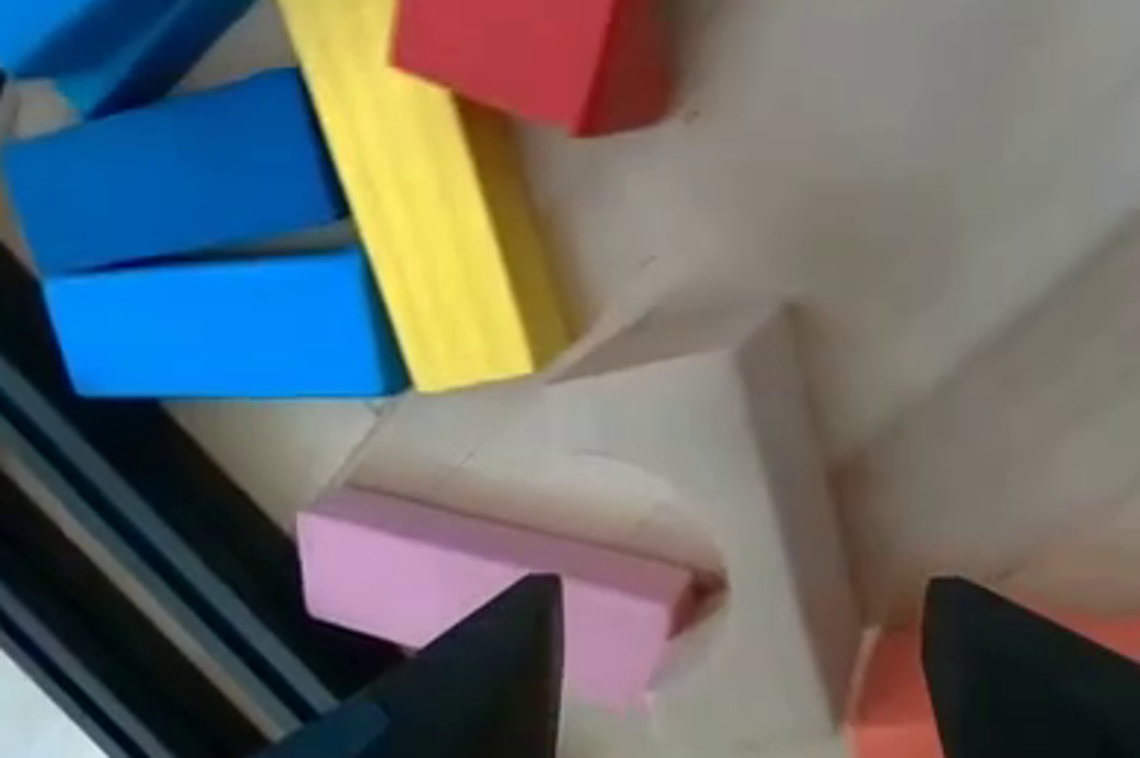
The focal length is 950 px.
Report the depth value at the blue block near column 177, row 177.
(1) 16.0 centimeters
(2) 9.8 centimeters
(1) 16.0 centimeters

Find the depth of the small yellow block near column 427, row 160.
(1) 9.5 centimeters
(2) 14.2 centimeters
(2) 14.2 centimeters

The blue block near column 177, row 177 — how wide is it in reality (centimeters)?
2.4 centimeters

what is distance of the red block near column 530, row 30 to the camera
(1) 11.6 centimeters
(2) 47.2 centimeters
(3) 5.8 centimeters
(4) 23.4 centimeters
(1) 11.6 centimeters

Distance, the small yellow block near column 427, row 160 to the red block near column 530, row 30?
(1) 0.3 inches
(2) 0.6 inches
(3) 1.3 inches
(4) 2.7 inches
(3) 1.3 inches

